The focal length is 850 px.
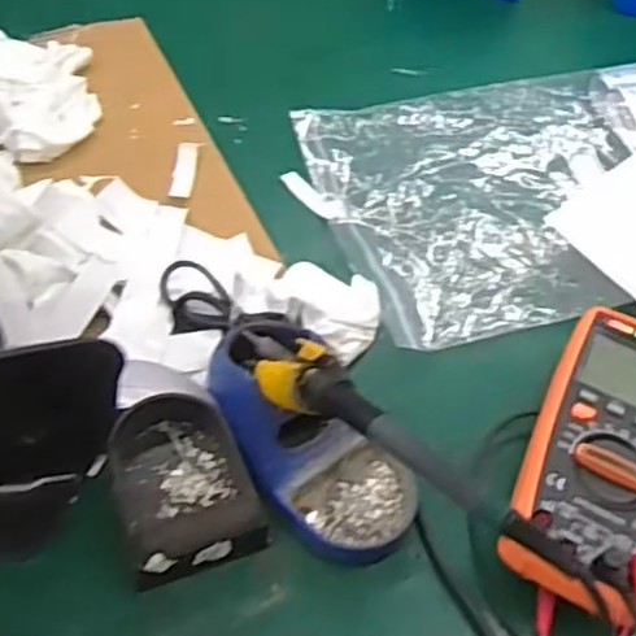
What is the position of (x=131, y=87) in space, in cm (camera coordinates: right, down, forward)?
(-15.8, -19.6, 70.4)

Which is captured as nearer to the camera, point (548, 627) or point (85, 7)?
point (548, 627)

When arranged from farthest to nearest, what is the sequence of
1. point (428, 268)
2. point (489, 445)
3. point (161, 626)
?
point (428, 268), point (489, 445), point (161, 626)

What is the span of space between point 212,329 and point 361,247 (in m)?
0.129

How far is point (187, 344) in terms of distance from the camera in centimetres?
55.9

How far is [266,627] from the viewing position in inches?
18.31

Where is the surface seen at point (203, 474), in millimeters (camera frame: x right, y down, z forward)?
(-68, 92, 506)

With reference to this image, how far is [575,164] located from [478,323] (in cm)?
16.4

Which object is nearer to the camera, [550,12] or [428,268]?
[428,268]

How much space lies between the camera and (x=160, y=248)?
595 mm

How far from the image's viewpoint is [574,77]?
73.3 centimetres

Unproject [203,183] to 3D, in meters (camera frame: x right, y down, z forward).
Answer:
(-0.089, -0.104, 0.648)

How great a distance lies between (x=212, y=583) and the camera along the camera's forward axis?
470 mm

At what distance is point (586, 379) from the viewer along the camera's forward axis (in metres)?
0.520

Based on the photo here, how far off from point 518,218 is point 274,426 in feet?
0.876

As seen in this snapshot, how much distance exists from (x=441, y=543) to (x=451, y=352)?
0.134 meters

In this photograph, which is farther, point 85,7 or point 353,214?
point 85,7

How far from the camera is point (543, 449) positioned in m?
0.493

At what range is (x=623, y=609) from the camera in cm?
42.9

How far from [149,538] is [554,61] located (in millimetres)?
589

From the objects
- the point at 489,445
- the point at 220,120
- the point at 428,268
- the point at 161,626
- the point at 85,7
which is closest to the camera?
the point at 161,626

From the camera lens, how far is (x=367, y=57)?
2.479ft

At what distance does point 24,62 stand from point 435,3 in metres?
0.388
